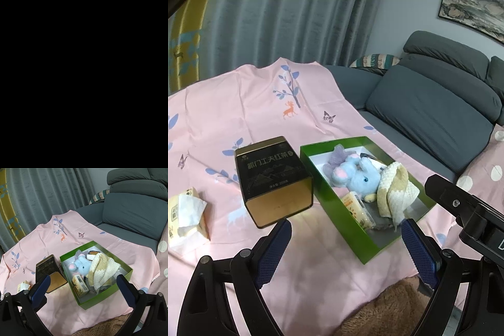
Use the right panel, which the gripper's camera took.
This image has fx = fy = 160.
- Need to know the nearer one: the grey sofa located at (439, 116) or the blue plush mouse located at (361, 178).
- The blue plush mouse
- I'm checking: the green box located at (348, 222) further than 0.1 meters from the camera?
- Yes
- Is distance camera to the brown fluffy rug located at (387, 310) smaller than 0.31 meters?
- Yes
- Q: distance between the green box located at (348, 222) and the yellow tissue pack located at (358, 209)?
- 0.029 meters
- Which is the closer of the two, the spot at (342, 223) or the spot at (244, 107)?
- The spot at (342, 223)
- In terms of depth, which comes first from the camera: the yellow tissue pack located at (358, 209) or the spot at (257, 82)?
- The yellow tissue pack located at (358, 209)
- The spot at (375, 189): more than 0.23 meters from the lens or not?
- Yes
- depth from camera for the spot at (324, 259)
- 0.239 meters
